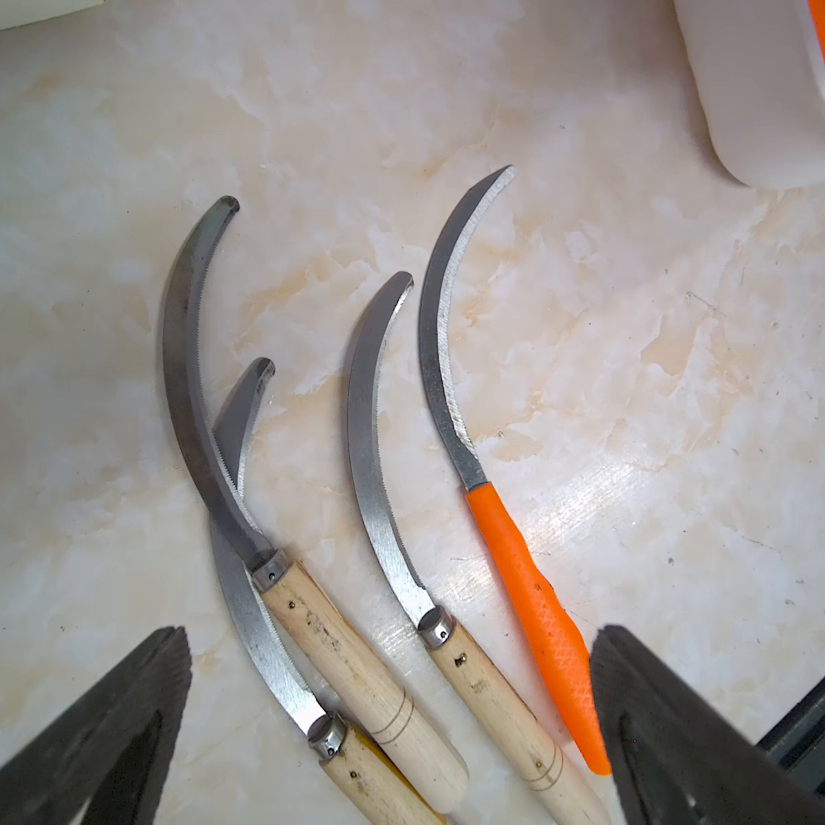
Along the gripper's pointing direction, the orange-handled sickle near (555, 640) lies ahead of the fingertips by 9.0 cm.
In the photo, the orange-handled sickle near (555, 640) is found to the right of the gripper.
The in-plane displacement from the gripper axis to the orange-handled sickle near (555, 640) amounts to 8.5 cm right and 11.7 cm down.
